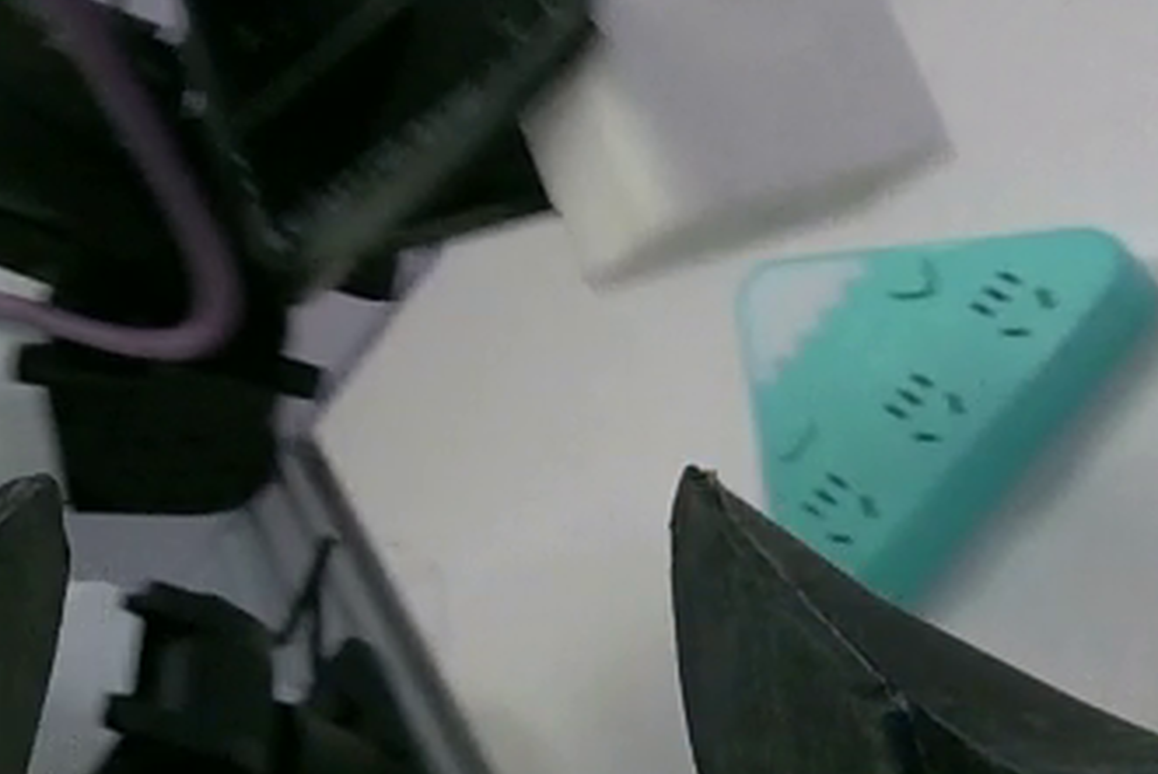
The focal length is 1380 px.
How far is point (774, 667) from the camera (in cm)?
10.5
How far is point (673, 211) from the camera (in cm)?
18.6
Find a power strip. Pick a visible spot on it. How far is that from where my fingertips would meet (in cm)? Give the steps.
Where the fingertips would meet: at (363, 507), depth ≈ 14.9 cm
Power strip: at (918, 369), depth ≈ 44.1 cm
Ahead = object depth - fingertip depth = 44.1 - 14.9 = 29.2 cm
Right of the fingertips ≈ 16.8 cm
Down from the fingertips ≈ -0.8 cm
Total distance = sqrt(ahead^2 + right^2 + down^2) = sqrt(29.2^2 + 16.8^2 + (-0.8)^2) = 33.7 cm
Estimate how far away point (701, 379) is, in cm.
58.0
